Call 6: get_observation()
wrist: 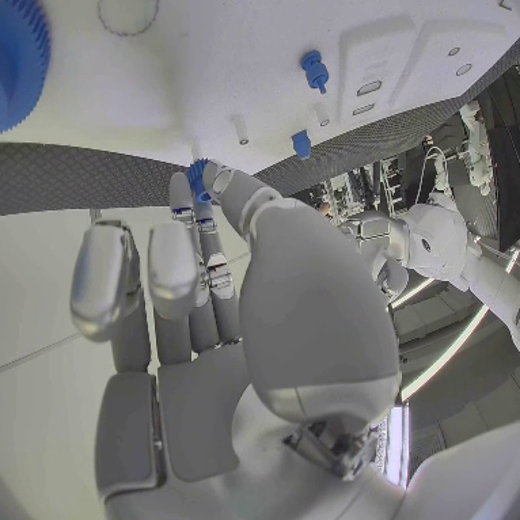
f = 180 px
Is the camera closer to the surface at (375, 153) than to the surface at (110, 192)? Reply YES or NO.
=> NO
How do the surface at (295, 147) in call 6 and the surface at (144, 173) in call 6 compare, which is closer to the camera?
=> The surface at (144, 173) in call 6 is closer to the camera.
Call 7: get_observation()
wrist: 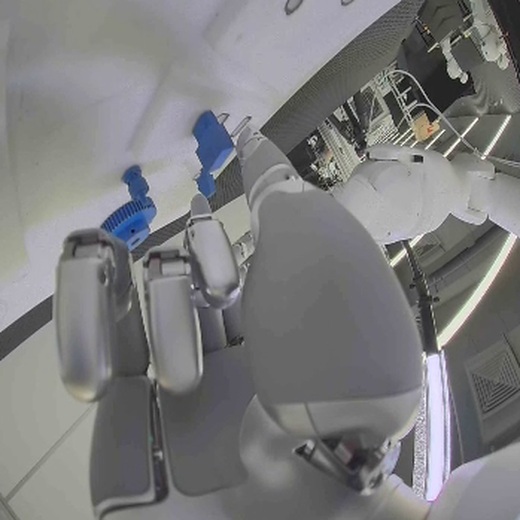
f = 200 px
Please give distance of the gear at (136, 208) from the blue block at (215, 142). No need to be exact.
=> 9 centimetres or so.
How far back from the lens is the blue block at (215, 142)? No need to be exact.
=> 11 centimetres, roughly.
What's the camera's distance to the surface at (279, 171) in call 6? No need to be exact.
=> I'd estimate 33 centimetres.
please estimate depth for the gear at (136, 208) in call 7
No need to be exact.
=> Somewhere near 15 centimetres.
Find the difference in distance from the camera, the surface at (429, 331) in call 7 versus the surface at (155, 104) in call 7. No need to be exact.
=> The gap is 44 centimetres.
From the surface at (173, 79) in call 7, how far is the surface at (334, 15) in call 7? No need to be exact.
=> Around 11 centimetres.
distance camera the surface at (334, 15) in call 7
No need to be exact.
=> The surface at (334, 15) in call 7 sits about 9 centimetres away.
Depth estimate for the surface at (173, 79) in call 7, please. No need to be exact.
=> The camera is 7 centimetres from the surface at (173, 79) in call 7.
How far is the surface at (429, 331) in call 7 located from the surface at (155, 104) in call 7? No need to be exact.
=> Just about 80 centimetres.
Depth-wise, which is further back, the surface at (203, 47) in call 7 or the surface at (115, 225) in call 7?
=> I think the surface at (115, 225) in call 7.
